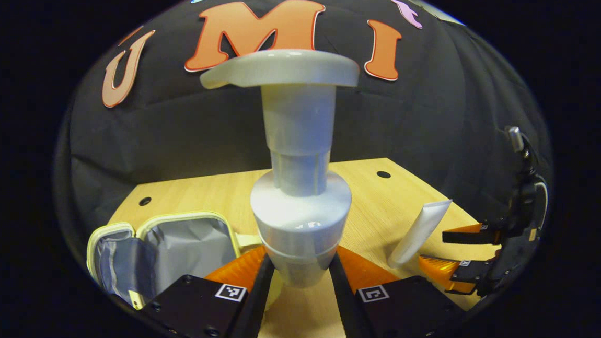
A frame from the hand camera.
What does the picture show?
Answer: A fisheye view shows a gripper with orange fingers at a white pump dispenser above a wooden table, with an open yellow-trimmed case to the left and another gripper to the right.
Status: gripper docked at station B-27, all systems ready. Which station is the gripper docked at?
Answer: The gripper is docked at station B-27.
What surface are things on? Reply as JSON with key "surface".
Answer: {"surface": "light wooden table"}
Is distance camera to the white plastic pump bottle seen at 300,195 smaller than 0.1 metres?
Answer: yes
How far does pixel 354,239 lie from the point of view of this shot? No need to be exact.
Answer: Close to 0.33 metres.
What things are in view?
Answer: In view are a white pump dispenser, an open case with pale yellow trim, a white object, orange and black gripper parts, a wooden table and letters on a dark backdrop.
